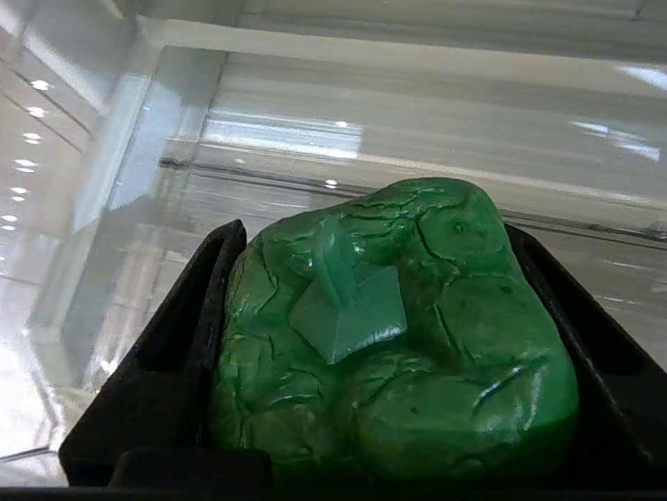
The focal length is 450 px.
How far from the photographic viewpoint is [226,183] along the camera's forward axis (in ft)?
1.245

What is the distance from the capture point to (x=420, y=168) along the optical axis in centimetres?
31.0

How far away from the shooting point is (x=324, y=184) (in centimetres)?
35.4

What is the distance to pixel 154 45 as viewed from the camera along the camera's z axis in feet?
0.995

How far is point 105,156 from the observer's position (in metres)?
0.315

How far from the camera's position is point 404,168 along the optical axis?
1.027 ft

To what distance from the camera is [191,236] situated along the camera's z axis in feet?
1.156

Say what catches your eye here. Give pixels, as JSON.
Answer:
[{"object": "glossy green bell pepper", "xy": [396, 334]}]
